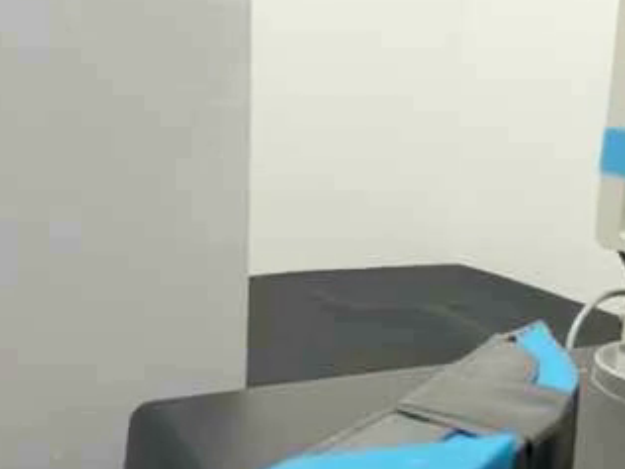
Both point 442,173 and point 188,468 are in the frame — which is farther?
point 442,173

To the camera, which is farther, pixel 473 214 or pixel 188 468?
pixel 473 214

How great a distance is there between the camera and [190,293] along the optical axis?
1.495 ft

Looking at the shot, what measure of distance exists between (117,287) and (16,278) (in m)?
0.04

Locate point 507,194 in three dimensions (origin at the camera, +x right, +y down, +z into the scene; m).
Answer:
(0.288, -0.059, 1.284)

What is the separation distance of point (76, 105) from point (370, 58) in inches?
35.62

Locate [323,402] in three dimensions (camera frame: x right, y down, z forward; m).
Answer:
(0.005, 0.082, 0.433)

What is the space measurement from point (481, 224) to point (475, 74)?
228mm

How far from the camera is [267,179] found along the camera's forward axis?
122.9 cm

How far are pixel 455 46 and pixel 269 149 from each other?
34.7 centimetres

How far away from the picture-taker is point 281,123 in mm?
1227

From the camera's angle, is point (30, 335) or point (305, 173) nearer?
point (30, 335)

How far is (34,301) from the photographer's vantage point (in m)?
0.41

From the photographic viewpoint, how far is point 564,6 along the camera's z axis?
1.18 m

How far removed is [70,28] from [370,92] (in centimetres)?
90.5

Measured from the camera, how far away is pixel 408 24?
1.30 metres

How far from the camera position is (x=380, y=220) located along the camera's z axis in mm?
1328

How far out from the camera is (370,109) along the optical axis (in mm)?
1290

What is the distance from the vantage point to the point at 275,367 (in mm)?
892

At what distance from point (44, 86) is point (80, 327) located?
0.360 ft

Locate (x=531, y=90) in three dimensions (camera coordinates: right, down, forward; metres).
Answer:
(0.311, -0.207, 1.239)
